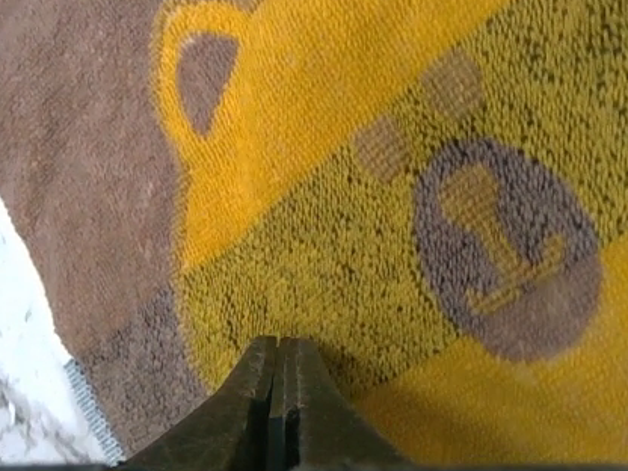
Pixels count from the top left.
Give me the range from the camera to the spot at pixel <216, 394>.
A. 47 centimeters
B. 17 centimeters
C. 10 centimeters
D. 28 centimeters
C.
Which lies at a shorter distance from the camera: the spot at pixel <350, 156> or the spot at pixel <74, 212>?
A. the spot at pixel <74, 212>
B. the spot at pixel <350, 156>
B.
Which object, the spot at pixel <503, 2> or the spot at pixel <283, 18>, has more distance to the camera?
A. the spot at pixel <283, 18>
B. the spot at pixel <503, 2>
A.
what is distance of the spot at pixel <157, 26> to the camera
A. 29 centimeters
B. 5 centimeters
C. 10 centimeters
D. 17 centimeters
D.
What is the depth value of the spot at pixel <215, 15>?
A. 9 centimeters
B. 16 centimeters
B.
